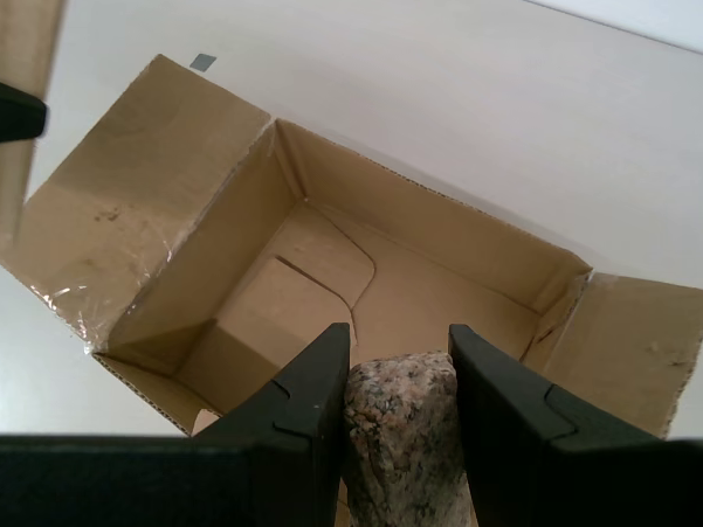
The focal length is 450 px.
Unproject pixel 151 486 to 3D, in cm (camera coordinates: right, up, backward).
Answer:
(-1.6, -1.8, -3.6)

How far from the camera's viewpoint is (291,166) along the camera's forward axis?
0.378m

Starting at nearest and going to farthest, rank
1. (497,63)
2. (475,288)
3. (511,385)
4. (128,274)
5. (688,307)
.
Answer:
(511,385) < (688,307) < (128,274) < (475,288) < (497,63)

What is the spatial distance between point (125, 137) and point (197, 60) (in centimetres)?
28.7

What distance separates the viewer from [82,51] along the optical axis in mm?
551

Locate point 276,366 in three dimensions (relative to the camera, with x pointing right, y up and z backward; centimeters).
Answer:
(-6.0, -8.2, -36.2)

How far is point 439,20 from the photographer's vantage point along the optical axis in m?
0.502

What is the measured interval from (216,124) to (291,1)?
322 mm

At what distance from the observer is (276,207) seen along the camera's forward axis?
15.37 inches

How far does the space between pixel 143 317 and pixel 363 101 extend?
30.4 cm

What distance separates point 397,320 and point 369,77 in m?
0.270

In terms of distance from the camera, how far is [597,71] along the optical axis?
0.449 metres

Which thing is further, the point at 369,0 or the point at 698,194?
the point at 369,0

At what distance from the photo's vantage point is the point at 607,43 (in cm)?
46.0

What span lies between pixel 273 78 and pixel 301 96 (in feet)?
0.141

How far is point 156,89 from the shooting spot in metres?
0.293

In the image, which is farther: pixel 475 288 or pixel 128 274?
pixel 475 288

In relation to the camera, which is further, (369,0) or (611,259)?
(369,0)

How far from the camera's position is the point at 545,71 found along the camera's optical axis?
1.496ft

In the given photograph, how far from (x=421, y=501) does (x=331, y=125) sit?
423mm

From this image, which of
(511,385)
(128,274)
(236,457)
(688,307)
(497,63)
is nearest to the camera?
(236,457)

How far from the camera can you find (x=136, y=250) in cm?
28.4

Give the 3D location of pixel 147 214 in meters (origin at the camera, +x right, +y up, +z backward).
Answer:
(-0.129, 0.031, -0.288)
